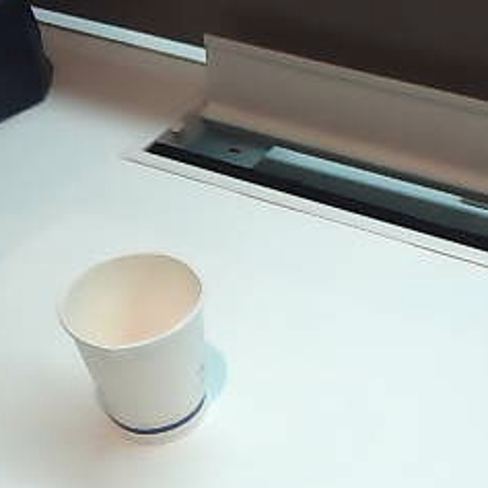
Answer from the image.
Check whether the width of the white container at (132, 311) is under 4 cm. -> No.
